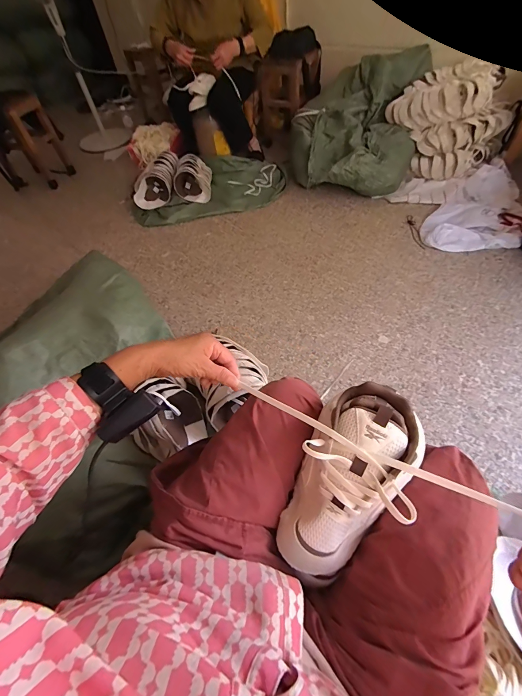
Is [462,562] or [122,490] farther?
[122,490]

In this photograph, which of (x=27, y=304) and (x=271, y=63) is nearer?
(x=27, y=304)

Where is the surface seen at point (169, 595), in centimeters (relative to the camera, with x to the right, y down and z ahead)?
(-8.5, 23.0, 29.0)

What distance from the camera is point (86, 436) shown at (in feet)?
1.189

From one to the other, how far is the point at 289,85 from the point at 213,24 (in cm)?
47.6

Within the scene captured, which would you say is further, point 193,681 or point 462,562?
point 462,562

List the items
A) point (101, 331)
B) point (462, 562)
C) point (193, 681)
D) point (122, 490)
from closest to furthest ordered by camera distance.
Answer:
point (193, 681)
point (462, 562)
point (122, 490)
point (101, 331)

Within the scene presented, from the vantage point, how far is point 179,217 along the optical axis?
153.0 centimetres

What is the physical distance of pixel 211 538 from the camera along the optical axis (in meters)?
0.351

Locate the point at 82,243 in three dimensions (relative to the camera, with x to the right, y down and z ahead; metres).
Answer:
(-0.804, -0.469, 1.408)

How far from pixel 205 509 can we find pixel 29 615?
188mm

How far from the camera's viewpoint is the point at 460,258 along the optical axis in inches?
49.30

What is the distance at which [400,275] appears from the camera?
121.1 centimetres

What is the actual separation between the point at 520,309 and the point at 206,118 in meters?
1.668

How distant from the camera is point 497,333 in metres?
1.024

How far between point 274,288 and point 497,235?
0.915 metres

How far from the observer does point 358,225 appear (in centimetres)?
144.2

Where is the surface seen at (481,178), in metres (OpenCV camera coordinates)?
(1.027, -0.792, 1.458)

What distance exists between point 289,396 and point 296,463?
0.294 feet

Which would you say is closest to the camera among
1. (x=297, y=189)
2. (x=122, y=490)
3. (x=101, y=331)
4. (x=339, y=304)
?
(x=122, y=490)

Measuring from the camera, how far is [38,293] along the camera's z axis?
1186 mm

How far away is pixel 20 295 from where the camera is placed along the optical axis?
1.190 meters

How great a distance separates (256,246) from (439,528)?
124.2cm
